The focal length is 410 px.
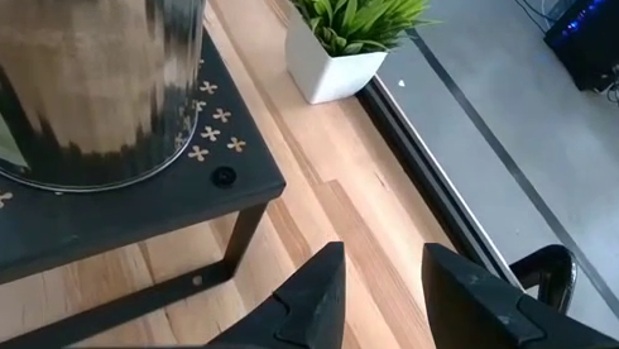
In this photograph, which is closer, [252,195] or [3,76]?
[3,76]

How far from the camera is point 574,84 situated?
7.517 ft

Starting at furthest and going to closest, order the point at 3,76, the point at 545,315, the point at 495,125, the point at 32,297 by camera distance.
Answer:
the point at 495,125 > the point at 32,297 > the point at 3,76 > the point at 545,315

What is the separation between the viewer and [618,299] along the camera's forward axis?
151.6cm

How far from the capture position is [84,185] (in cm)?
14.5

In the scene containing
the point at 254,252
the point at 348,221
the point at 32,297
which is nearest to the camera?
the point at 32,297

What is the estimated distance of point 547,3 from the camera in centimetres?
269.0

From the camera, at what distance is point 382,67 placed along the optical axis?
1824mm

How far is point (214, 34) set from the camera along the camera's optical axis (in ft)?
1.331

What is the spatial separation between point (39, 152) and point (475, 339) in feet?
0.420

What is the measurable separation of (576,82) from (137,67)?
2774 mm

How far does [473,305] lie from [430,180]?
304 mm

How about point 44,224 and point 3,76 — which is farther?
point 44,224

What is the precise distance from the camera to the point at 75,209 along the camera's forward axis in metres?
0.144

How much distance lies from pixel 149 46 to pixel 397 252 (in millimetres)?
267

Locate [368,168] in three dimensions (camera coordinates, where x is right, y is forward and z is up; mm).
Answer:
(54, 370, 5)

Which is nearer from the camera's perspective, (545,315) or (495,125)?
(545,315)

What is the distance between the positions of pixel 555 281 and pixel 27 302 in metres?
0.368

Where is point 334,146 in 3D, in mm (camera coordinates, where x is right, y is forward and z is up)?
(23, 374, 26)

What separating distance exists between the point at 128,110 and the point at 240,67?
0.281 m

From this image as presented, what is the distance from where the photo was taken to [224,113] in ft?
0.601

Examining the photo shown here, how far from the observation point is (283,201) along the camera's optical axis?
1.078 ft

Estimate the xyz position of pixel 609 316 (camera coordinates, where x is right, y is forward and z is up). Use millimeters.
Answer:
(1167, 1456, -554)
